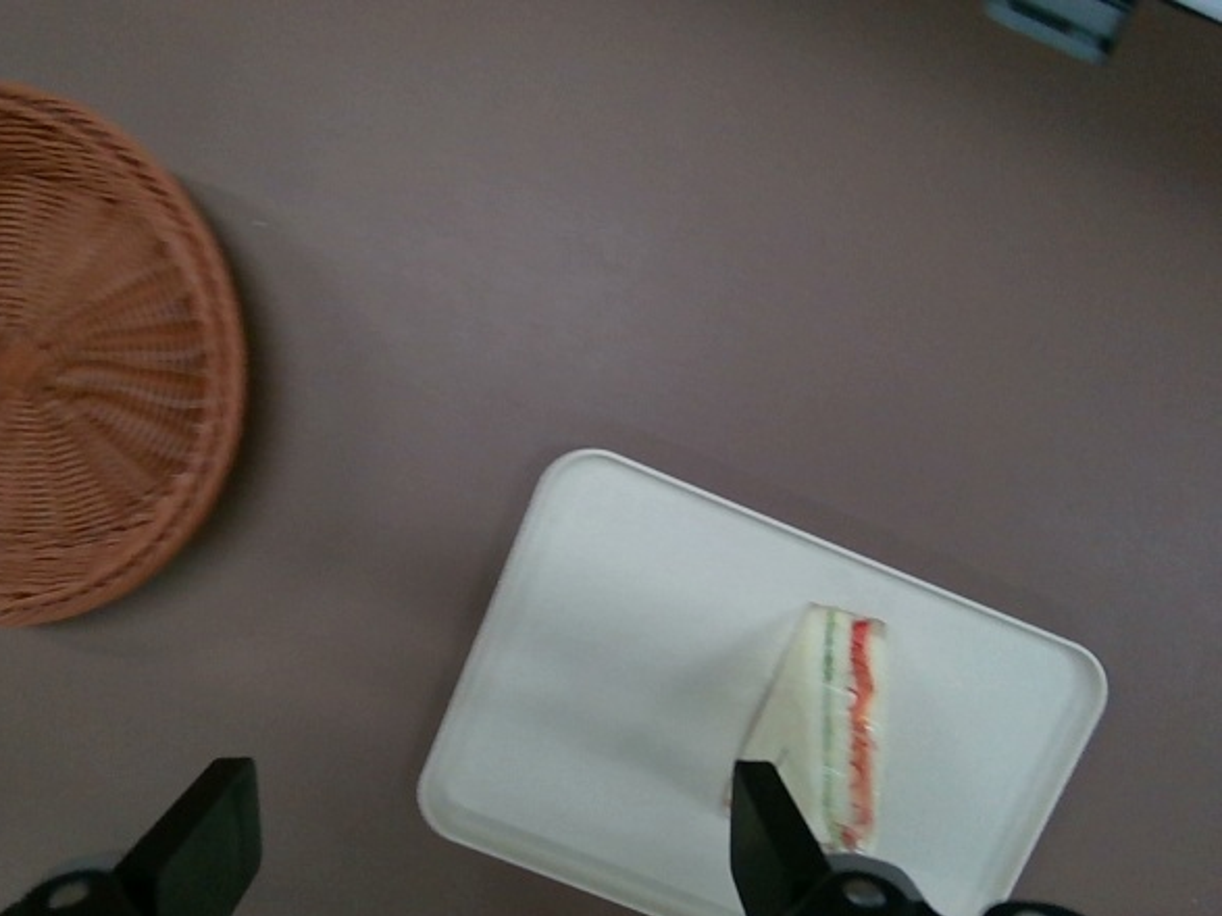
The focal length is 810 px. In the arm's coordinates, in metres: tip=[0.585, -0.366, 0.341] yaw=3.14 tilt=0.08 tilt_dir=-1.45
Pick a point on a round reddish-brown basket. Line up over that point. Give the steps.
Round reddish-brown basket: at (67, 348)
Spot straight below the gripper: (544, 549)
Offset right in the picture ~ -0.279 m
Offset up in the picture ~ 0.124 m
Picture right, in the arm's axes = (cos(yaw), sin(yaw)) = (cos(3.14), sin(3.14)) = (-1.000, 0.002)
Picture up, in the arm's axes = (-sin(yaw), cos(yaw)) = (-0.002, -1.000)
Move = offset right * picture right + offset up * picture up = -0.279 * (-1.000, 0.002) + 0.124 * (-0.002, -1.000) = (0.279, -0.125) m
Goal = tip + move = (0.585, -0.366) + (0.279, -0.125) = (0.864, -0.491) m
Length of the move = sqrt(0.279**2 + (-0.125)**2) = 0.306 m
Lined up before the move (within 0.02 m)? 0.306 >= 0.02, so no
